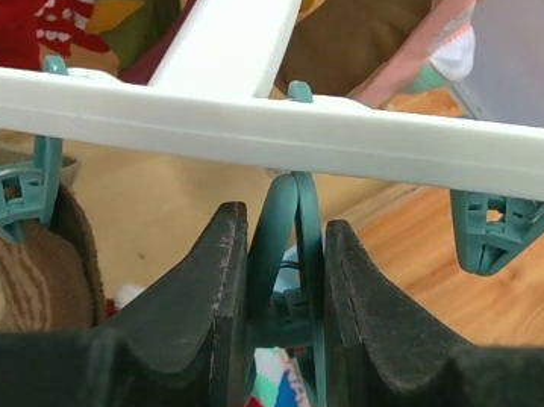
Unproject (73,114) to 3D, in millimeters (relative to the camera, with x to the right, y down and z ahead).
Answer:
(-39, -18, 128)

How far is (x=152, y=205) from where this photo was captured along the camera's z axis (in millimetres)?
643

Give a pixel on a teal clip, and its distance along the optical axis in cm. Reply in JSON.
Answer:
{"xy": [293, 233], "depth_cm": 13.5}

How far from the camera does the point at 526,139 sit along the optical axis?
10.7 centimetres

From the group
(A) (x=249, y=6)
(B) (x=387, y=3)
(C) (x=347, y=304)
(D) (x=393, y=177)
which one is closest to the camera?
(C) (x=347, y=304)

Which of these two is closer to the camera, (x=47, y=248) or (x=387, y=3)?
(x=47, y=248)

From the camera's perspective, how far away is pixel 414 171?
0.116 meters

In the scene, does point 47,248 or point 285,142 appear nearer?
point 285,142

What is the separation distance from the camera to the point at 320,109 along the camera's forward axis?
0.115 meters

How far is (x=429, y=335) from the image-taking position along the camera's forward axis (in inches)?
3.25

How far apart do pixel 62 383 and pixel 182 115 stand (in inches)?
3.58

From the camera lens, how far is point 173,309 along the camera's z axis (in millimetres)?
91

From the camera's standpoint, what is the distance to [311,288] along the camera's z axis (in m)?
0.135

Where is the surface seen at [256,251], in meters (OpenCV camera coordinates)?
(-0.003, 0.009, 0.130)

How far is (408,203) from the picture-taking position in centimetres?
76.2

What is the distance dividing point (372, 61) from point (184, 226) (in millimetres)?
254

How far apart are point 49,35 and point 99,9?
43 millimetres

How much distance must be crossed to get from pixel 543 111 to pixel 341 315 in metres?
0.839
